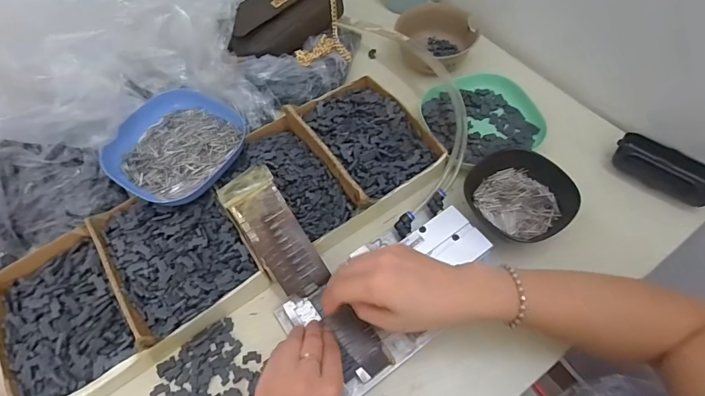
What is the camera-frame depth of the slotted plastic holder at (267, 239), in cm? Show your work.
Edges: (238, 175), (309, 294)
Real size parallel to the image plane ≈ 14.0 cm
Apparent size = √((309 - 238)² + (294 - 175)²) = 139 px
Focal length ≈ 410 px
Depth = focal length × real size / apparent size = 410 × 14.0 / 139 = 41.3 cm
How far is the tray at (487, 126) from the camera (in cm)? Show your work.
Edges: (430, 131), (533, 102)
Real size parallel to the image plane ≈ 14.0 cm
Apparent size = √((533 - 430)² + (131 - 102)²) = 107 px
Depth = focal length × real size / apparent size = 410 × 14.0 / 107 = 53.6 cm
